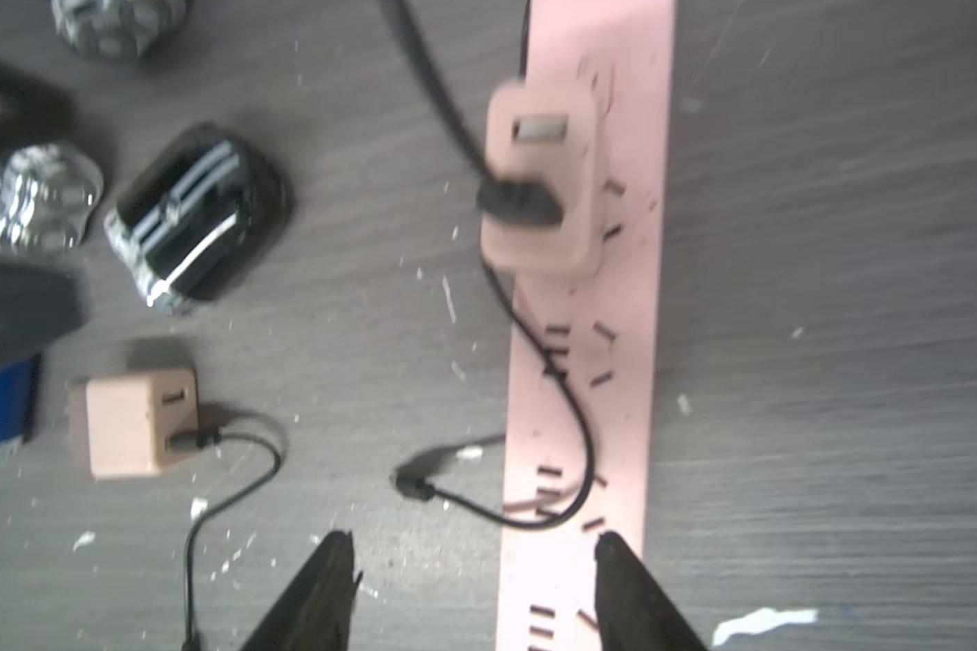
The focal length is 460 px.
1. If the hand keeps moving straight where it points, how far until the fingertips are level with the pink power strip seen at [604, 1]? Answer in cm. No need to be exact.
The pink power strip seen at [604, 1] is 11 centimetres ahead.
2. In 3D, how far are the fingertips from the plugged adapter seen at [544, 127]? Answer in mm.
approx 87 millimetres
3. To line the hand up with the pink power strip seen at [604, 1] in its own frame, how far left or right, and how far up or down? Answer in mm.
The sideways and vertical offset from the gripper's axis to the pink power strip seen at [604, 1] is 35 millimetres right and 98 millimetres up.
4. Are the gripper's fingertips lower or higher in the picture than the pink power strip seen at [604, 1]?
In the picture, the gripper's fingertips appear lower than the pink power strip seen at [604, 1].
